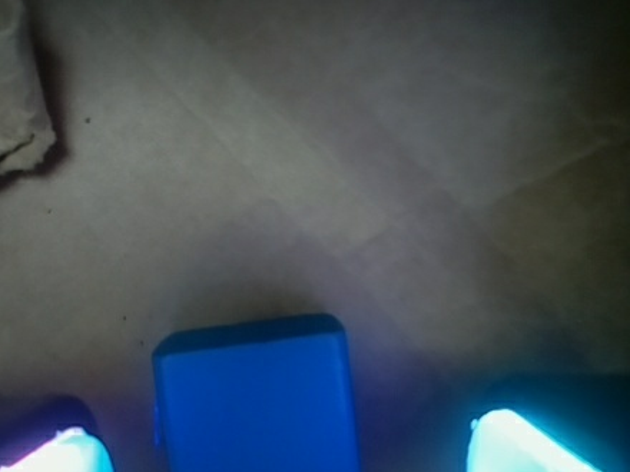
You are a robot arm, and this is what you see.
What's the depth to point <519, 312> in cm? Answer: 8.3
Between the blue block at <262, 458> and point <202, 398>, how far is it in cm? Answer: 1.3
please estimate depth for the blue block at <262, 458>
[cm] Answer: 6.9
Measure how far point <383, 178> and point <519, 312> are from each other. [cm] Answer: 3.3
What depth does the camera see point <211, 106> at in cm? Answer: 7.7
How far is point <299, 118> to point <78, 331> in cm? Answer: 5.2
what's the real distance point <371, 2> to point <211, 106>
[cm] Answer: 2.9
How far off is point <371, 2> from whoever took this picture in cm? Answer: 6.7
